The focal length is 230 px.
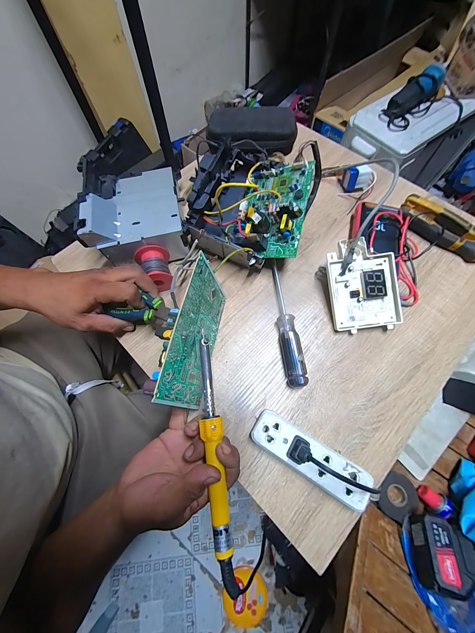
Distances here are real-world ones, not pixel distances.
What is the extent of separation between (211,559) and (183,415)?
90.4cm

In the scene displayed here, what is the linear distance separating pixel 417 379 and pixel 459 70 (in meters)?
1.19

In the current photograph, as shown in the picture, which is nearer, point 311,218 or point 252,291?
point 252,291

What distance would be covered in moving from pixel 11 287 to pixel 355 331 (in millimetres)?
462

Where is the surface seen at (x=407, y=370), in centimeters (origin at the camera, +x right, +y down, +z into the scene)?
(24.3, 7.7, 33.3)

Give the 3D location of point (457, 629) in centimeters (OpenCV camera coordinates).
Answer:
(38.6, 55.0, 40.9)

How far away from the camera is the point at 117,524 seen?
23.8 centimetres

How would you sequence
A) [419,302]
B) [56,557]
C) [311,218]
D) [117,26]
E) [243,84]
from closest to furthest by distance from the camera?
[56,557] → [419,302] → [311,218] → [117,26] → [243,84]

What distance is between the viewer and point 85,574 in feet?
0.83

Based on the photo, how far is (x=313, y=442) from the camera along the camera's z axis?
11.17 inches

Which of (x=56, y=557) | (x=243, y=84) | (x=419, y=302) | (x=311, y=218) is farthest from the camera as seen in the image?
(x=243, y=84)

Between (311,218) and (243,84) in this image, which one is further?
(243,84)

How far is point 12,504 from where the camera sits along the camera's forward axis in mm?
234

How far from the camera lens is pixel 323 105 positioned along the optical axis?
3.785 ft

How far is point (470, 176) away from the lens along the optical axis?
46.70 inches

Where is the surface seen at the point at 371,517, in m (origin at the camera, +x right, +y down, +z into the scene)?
(0.304, 0.455, 0.527)

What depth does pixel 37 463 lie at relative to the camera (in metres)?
0.29

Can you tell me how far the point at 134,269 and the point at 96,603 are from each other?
3.883 ft

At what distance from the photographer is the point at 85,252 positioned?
1.365 feet

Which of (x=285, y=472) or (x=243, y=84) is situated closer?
(x=285, y=472)

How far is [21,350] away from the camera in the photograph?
46.4 centimetres

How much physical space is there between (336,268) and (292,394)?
0.20m

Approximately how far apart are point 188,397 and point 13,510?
197 mm
